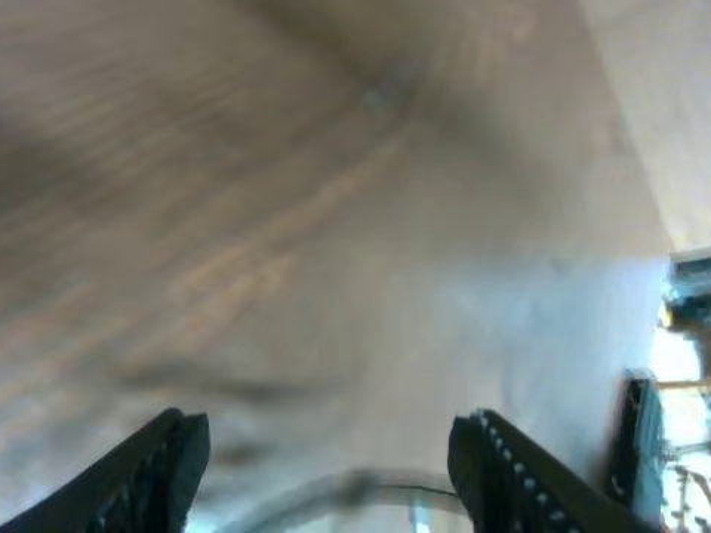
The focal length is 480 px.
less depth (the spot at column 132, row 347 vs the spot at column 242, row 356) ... the spot at column 132, row 347
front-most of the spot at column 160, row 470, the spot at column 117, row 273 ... the spot at column 160, row 470
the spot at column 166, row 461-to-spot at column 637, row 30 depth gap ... 59.5 centimeters
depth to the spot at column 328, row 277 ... 26.8 centimeters
